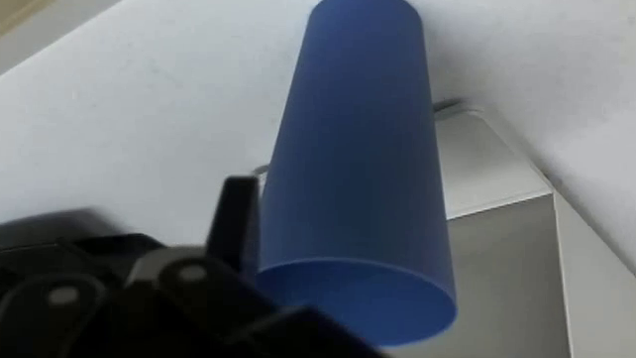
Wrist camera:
(1) Of pixel (73,223) and pixel (146,124), which lies nearer to the camera?
Solution: pixel (146,124)
(2) Work out which of pixel (222,24) and pixel (153,210) is closer to the camera.
Solution: pixel (222,24)
(3) How distant is pixel (73,223) from pixel (36,179) in mm? Digits only.
Solution: 64
(4) Tell me the distance from the viewpoint to pixel (197,183). (Unit: mm) Digits only.
Solution: 516
(5) What's the range from the camera to pixel (36,179) in mm? Digits only.
Solution: 533
(6) So how far is pixel (197,183) from pixel (6,179) in mm? Digits only.
Solution: 145
